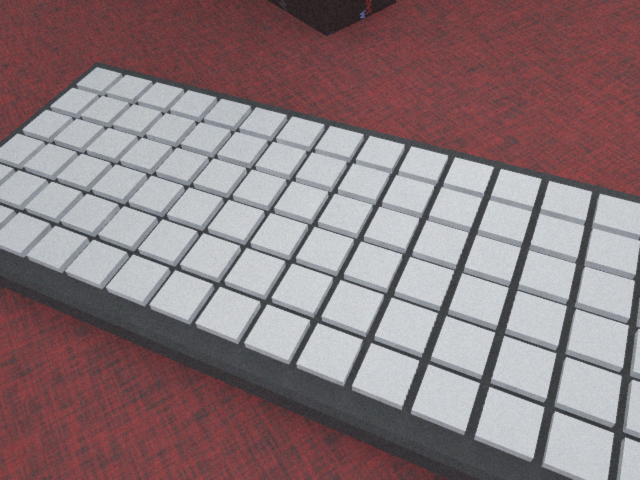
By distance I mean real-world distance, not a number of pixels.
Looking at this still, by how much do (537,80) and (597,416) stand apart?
0.19 metres

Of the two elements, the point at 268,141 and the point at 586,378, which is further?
the point at 268,141

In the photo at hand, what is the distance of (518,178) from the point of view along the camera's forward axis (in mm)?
225

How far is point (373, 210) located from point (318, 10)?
0.521 feet

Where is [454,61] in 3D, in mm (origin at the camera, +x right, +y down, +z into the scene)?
(74, -98, 309)

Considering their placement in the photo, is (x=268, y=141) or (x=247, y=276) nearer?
(x=247, y=276)

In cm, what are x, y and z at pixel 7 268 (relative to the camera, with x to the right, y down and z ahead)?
(-11.8, 1.1, 21.3)

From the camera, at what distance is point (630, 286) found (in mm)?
189

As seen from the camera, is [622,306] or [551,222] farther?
[551,222]

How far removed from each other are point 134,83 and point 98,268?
0.383 feet

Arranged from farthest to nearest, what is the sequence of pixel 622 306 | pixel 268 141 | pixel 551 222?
pixel 268 141, pixel 551 222, pixel 622 306

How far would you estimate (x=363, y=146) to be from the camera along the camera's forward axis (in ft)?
0.81

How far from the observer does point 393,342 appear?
18.1 cm

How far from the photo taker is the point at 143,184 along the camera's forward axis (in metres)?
0.24

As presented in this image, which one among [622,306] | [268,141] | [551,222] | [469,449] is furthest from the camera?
[268,141]

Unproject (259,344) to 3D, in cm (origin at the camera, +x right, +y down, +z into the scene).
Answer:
(-2.0, 3.4, 18.3)

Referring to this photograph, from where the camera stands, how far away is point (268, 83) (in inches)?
11.99

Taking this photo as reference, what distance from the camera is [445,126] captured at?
0.898ft

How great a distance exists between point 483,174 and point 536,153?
47 millimetres

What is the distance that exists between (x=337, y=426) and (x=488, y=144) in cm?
15.4

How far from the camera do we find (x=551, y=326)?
0.595 feet

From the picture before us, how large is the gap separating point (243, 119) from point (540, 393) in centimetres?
17.2

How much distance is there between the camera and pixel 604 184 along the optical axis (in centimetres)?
24.3
